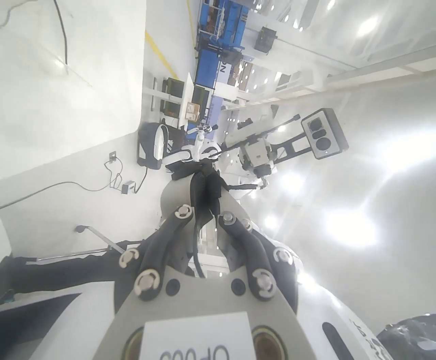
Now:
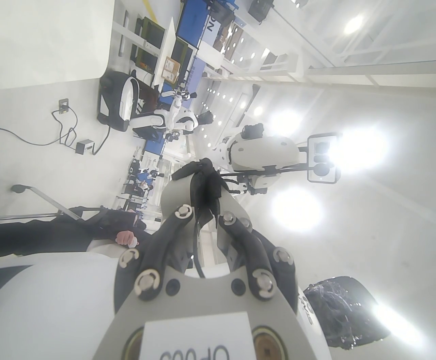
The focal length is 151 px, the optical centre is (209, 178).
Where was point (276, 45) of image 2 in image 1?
[287, 66]
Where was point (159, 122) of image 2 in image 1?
[186, 156]
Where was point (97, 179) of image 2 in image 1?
[138, 214]
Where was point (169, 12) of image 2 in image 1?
[187, 68]
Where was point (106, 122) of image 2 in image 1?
[144, 164]
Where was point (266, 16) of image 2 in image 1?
[271, 46]
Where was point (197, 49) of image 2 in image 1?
[213, 89]
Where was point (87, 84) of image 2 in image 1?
[129, 137]
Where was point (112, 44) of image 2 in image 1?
[146, 104]
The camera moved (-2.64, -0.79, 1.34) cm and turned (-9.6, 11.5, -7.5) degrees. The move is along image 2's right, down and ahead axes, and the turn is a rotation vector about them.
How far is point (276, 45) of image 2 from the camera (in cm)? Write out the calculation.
Same point in image 1: (287, 66)
Lens distortion: small
With the camera's turn undone = (287, 66) rotated by (9.6, -11.5, 7.5) degrees = (275, 45)
Parallax in x = 275 - 276 = -1 px, too small to triangulate
Depth by eye ~ 466.0 cm
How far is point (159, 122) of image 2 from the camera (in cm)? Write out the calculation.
Same point in image 1: (186, 156)
Lens distortion: small
With the camera's turn undone = (186, 156) rotated by (9.6, -11.5, 7.5) degrees = (157, 122)
Parallax in x = 157 - 159 = -2 px, too small to triangulate
Depth by eye ~ 224.4 cm
